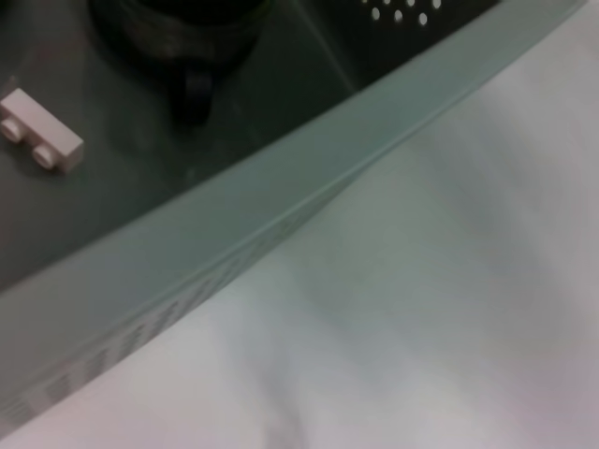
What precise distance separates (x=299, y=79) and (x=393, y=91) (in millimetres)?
201

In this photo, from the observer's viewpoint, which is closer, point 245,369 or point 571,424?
point 245,369

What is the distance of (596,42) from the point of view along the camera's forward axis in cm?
38.8

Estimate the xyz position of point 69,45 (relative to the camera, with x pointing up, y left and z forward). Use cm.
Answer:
(8.1, 9.8, 25.3)

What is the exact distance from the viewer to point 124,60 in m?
0.247

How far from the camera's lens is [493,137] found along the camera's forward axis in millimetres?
324

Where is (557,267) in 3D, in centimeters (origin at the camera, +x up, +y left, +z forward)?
(-2.0, -14.0, 30.6)

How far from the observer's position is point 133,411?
213 mm

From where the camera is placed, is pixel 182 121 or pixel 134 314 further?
pixel 182 121

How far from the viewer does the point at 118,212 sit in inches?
9.28

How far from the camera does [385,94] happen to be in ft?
0.315

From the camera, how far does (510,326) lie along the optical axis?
282mm

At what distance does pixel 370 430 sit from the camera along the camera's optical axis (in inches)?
9.46

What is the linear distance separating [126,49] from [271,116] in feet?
0.242

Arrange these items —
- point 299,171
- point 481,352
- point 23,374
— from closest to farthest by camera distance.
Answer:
point 23,374
point 299,171
point 481,352

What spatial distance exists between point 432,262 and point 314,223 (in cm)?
6.3

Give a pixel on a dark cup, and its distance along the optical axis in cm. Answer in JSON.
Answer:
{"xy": [186, 36], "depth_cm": 22.1}

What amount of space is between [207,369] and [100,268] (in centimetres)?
16.5
